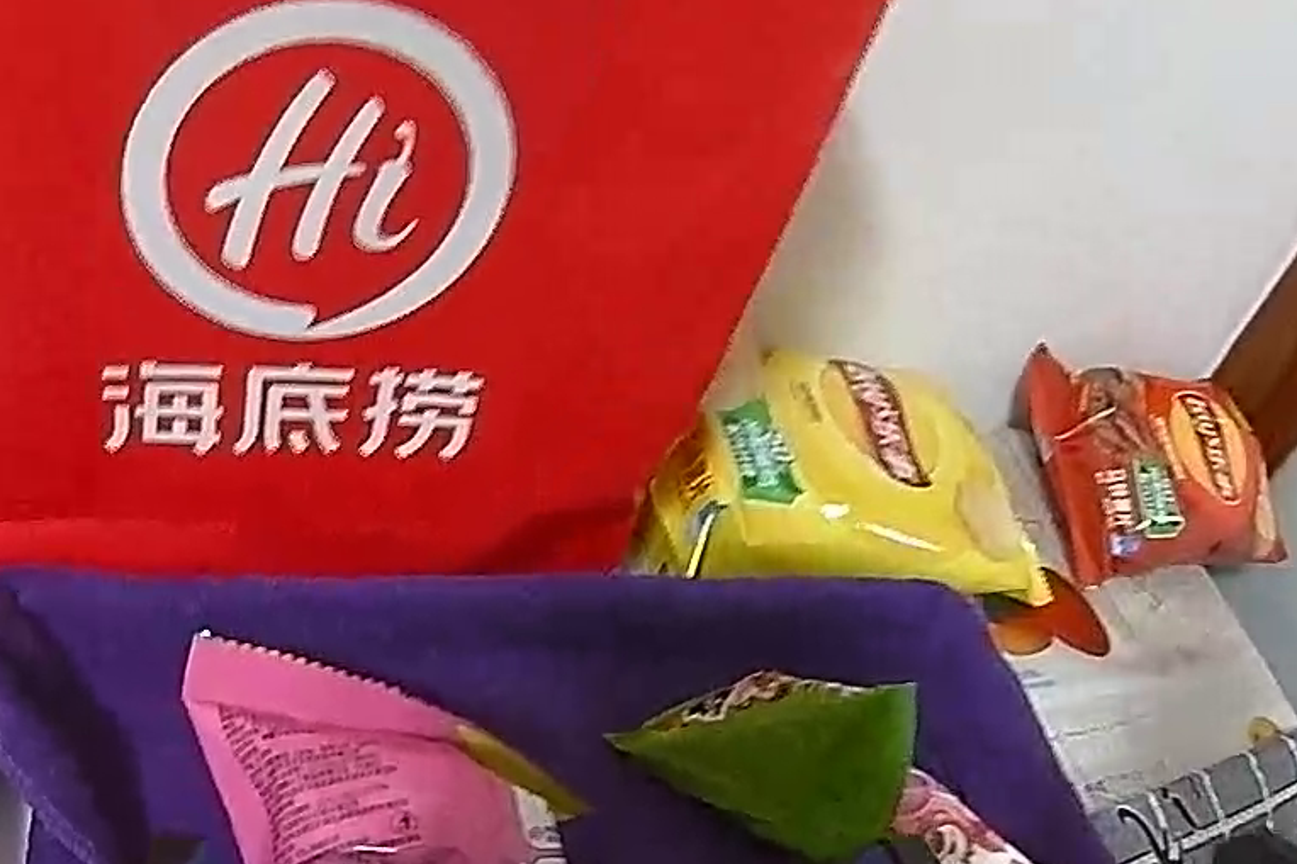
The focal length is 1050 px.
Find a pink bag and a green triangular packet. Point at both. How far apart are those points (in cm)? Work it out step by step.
Pink bag: at (376, 842), depth ≈ 21.6 cm
Green triangular packet: at (783, 766), depth ≈ 28.9 cm
Offset across the image ≈ 10.4 cm
Depth offset = 28.9 − 21.6 = 7.3 cm
Distance = √(offset across the image² + depth offset²) = √(10.4² + 7.3²) = 12.7 cm
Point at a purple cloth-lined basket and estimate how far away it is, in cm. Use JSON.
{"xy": [393, 647], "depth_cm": 30.1}
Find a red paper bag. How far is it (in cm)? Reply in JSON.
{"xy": [325, 112], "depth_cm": 19.5}
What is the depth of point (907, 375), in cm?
43.6
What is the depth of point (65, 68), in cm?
17.0
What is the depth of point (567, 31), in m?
0.192
